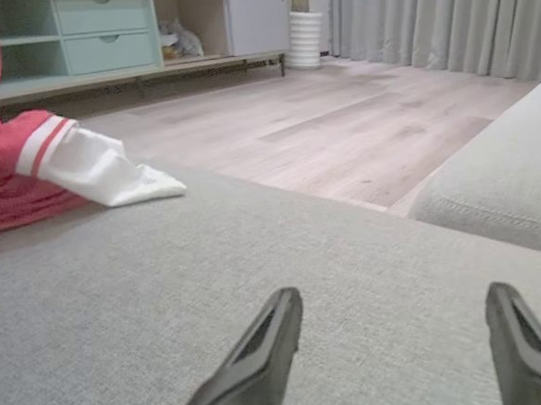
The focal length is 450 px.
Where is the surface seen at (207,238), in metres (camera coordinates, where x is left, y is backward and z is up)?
(0.042, -0.335, -0.026)

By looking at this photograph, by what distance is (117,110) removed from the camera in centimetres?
243.4

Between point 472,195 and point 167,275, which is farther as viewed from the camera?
point 472,195

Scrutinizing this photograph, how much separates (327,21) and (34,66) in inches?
97.63

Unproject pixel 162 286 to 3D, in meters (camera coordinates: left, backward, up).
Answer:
(0.060, -0.277, -0.049)

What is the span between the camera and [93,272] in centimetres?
30.2

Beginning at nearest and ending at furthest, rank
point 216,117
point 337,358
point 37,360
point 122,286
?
point 337,358, point 37,360, point 122,286, point 216,117

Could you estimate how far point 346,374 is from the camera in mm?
192

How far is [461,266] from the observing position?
0.27m

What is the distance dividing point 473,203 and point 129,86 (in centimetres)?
262.5

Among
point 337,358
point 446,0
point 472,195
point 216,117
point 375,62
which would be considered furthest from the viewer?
point 375,62

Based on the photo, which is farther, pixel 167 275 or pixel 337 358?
pixel 167 275

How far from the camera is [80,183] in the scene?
374 millimetres

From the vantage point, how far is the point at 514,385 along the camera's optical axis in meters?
0.07

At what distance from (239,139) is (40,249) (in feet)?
5.34

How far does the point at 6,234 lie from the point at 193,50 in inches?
102.14

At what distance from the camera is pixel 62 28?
2.10 metres

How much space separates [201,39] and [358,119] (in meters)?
1.17

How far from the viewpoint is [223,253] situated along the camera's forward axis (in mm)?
310

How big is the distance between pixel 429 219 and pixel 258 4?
2.62 m

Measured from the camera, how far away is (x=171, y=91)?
278.6cm

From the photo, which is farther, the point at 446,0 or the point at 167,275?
the point at 446,0

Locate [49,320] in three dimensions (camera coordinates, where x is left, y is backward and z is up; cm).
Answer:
(11.1, -25.9, -6.2)
